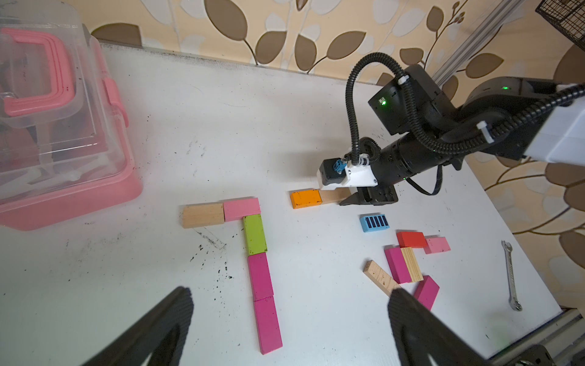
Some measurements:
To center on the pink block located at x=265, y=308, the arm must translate left.
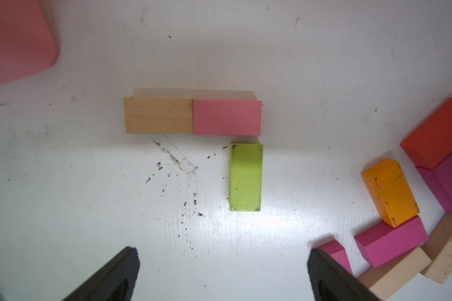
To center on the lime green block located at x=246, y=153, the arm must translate right.
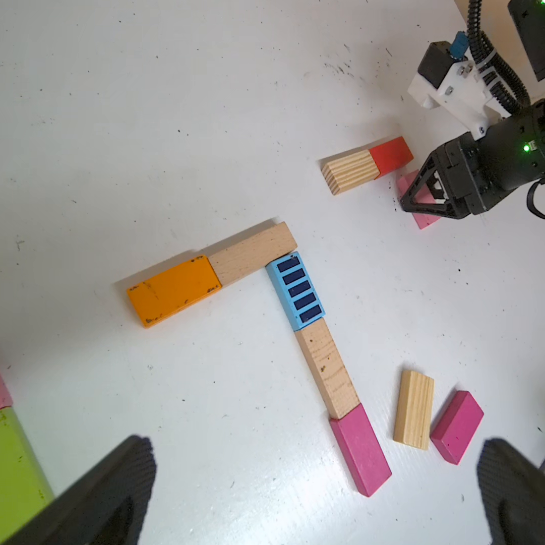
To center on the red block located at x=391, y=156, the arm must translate right.
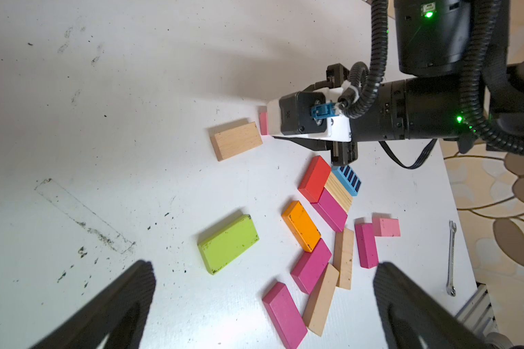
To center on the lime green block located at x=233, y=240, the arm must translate left.
